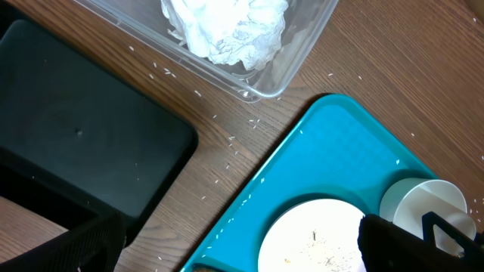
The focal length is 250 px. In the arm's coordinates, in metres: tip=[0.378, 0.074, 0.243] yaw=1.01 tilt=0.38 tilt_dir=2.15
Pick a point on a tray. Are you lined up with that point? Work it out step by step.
Tray: at (340, 159)
Spot straight below the gripper: (212, 140)
Offset right in the picture ≈ 0.190 m
Offset up in the picture ≈ -0.030 m
Picture right, in the arm's axes = (cos(yaw), sin(yaw)) = (cos(1.01), sin(1.01)) = (0.532, 0.847)
Picture up, in the arm's axes = (-sin(yaw), cos(yaw)) = (-0.847, 0.532)
Move = offset right × picture right + offset up × picture up = 0.190 × (0.532, 0.847) + (-0.030) × (-0.847, 0.532) = (0.126, 0.145) m
Goal = tip + move = (0.378, 0.074) + (0.126, 0.145) = (0.504, 0.219) m
Distance to move = √(0.126² + 0.145²) = 0.192 m
Lined up (within 0.02 m)? 0.192 ≥ 0.02, so no
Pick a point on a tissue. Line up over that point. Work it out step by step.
Tissue: at (229, 29)
Spot straight below the gripper: (212, 140)
Offset right in the picture ≈ 0.018 m
Offset up in the picture ≈ 0.138 m
Picture right, in the arm's axes = (cos(yaw), sin(yaw)) = (cos(1.01), sin(1.01)) = (0.532, 0.847)
Picture up, in the arm's axes = (-sin(yaw), cos(yaw)) = (-0.847, 0.532)
Move = offset right × picture right + offset up × picture up = 0.018 × (0.532, 0.847) + 0.138 × (-0.847, 0.532) = (-0.107, 0.089) m
Goal = tip + move = (0.378, 0.074) + (-0.107, 0.089) = (0.271, 0.163) m
Distance to move = √((-0.107)² + 0.089²) = 0.139 m
Lined up before moving (within 0.02 m)? 0.139 ≥ 0.02, so no
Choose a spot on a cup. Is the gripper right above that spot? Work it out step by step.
Cup: at (416, 196)
Spot straight below the gripper: (212, 140)
Offset right in the picture ≈ 0.281 m
Offset up in the picture ≈ -0.076 m
Picture right, in the arm's axes = (cos(yaw), sin(yaw)) = (cos(1.01), sin(1.01)) = (0.532, 0.847)
Picture up, in the arm's axes = (-sin(yaw), cos(yaw)) = (-0.847, 0.532)
Move = offset right × picture right + offset up × picture up = 0.281 × (0.532, 0.847) + (-0.076) × (-0.847, 0.532) = (0.214, 0.198) m
Goal = tip + move = (0.378, 0.074) + (0.214, 0.198) = (0.592, 0.272) m
Distance to move = √(0.214² + 0.198²) = 0.292 m
Lined up (within 0.02 m)? 0.292 ≥ 0.02, so no
